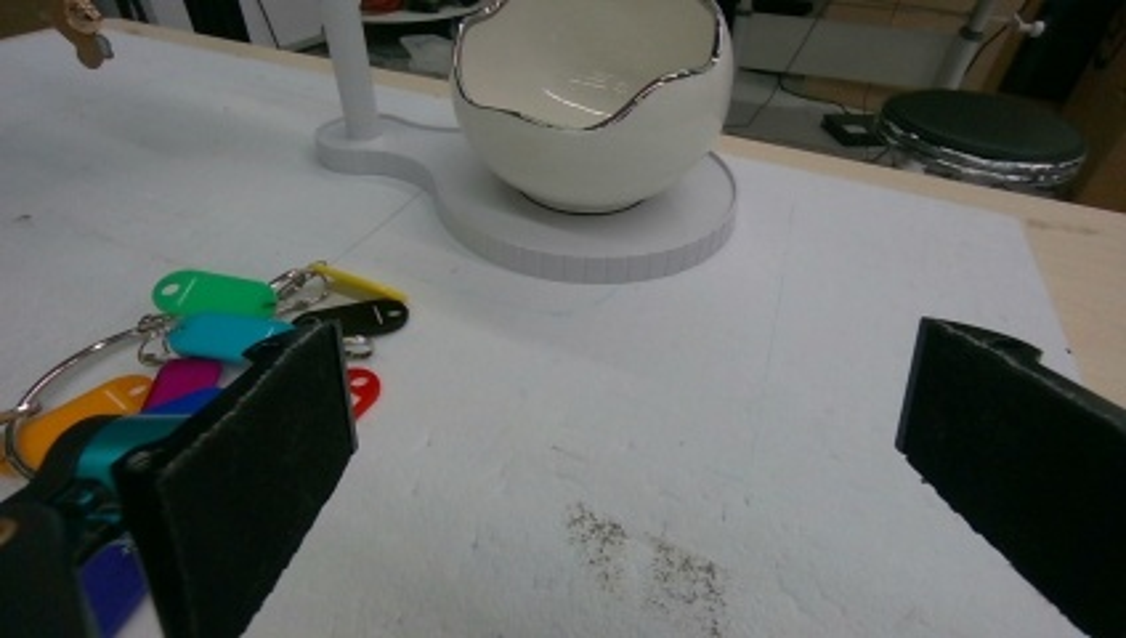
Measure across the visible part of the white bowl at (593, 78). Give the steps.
Physical span ≈ 12.1 cm
Edges: (455, 106), (726, 106)
Apparent span = 726 - 455 = 271 px
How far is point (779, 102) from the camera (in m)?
2.237
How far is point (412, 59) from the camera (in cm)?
240.5
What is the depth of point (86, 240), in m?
0.281
